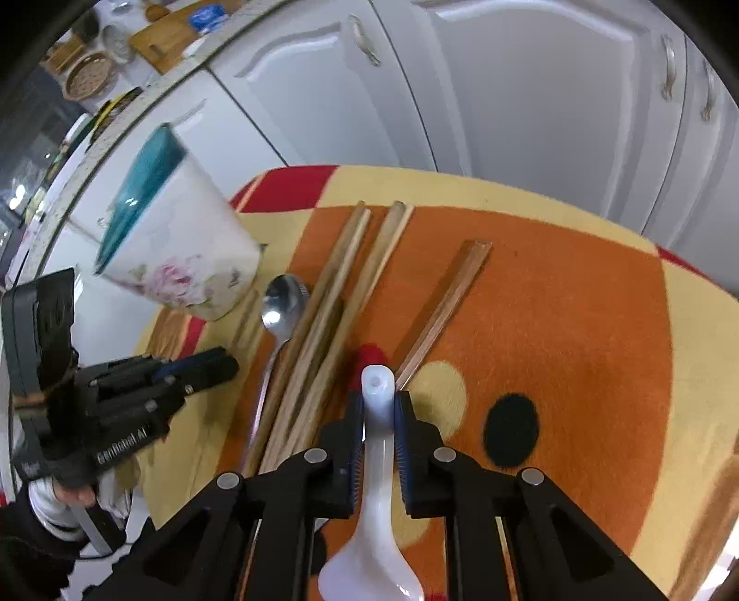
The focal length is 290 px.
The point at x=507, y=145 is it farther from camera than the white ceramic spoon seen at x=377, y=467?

yes

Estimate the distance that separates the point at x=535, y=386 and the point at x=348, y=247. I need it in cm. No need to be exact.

roughly 14 centimetres

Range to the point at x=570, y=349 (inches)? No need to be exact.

roughly 4 inches

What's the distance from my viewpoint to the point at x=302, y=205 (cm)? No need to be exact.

roughly 24 centimetres

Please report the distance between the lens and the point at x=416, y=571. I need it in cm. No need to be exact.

roughly 10 centimetres

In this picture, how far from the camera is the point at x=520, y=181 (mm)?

roughly 435 millimetres

